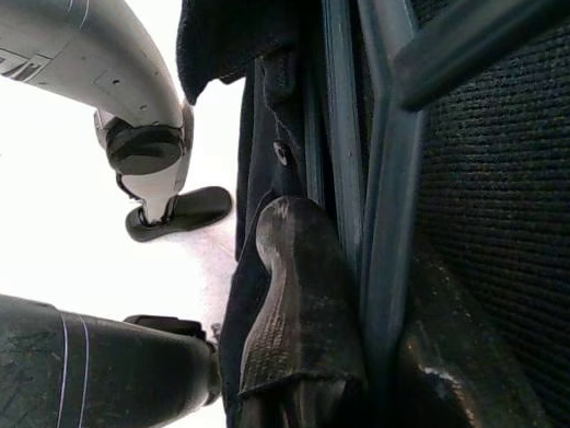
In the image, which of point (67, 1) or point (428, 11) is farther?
point (67, 1)

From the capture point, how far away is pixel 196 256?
720 mm

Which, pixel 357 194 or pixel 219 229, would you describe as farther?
pixel 219 229

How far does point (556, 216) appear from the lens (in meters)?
0.068

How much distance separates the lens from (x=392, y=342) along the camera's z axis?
58 millimetres

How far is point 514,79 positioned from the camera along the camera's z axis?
2.91 inches

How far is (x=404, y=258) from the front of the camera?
5.7 cm

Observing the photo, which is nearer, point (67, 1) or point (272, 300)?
point (272, 300)

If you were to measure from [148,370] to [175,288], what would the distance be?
45.1cm

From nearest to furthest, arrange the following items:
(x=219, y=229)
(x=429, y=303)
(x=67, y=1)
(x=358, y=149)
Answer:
(x=429, y=303)
(x=358, y=149)
(x=67, y=1)
(x=219, y=229)

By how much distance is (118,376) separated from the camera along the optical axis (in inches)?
9.24

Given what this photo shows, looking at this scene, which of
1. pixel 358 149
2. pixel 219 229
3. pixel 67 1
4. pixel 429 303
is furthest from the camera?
pixel 219 229

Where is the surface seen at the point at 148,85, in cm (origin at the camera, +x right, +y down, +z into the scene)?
(-11.5, -10.8, 36.6)

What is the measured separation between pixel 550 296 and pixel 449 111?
0.037 m

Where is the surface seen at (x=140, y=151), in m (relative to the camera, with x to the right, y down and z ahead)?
(-0.141, -0.061, 0.425)

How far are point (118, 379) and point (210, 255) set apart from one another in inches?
19.23

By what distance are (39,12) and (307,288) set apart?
10.99 inches

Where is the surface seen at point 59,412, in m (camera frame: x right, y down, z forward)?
(-0.103, 0.091, 0.195)

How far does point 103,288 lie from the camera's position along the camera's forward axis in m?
0.702

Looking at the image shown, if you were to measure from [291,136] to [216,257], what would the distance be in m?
0.624

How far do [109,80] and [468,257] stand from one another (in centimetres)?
32.4

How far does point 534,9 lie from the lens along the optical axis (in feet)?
0.163

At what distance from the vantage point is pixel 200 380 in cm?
33.8
